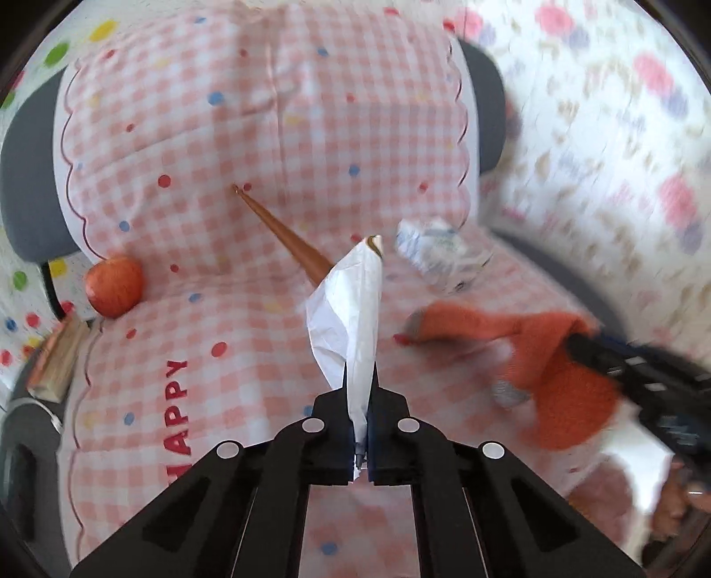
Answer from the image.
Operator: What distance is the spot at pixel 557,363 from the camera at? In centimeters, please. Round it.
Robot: Roughly 13 centimeters from the viewpoint.
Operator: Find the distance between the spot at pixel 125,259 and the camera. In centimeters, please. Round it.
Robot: Approximately 23 centimeters.
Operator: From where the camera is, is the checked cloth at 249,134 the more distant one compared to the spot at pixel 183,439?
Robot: Yes.
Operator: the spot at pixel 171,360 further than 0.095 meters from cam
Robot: Yes.
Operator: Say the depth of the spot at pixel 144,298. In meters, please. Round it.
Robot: Approximately 0.26 meters.
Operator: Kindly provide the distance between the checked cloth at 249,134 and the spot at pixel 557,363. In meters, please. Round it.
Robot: Around 0.33 meters.
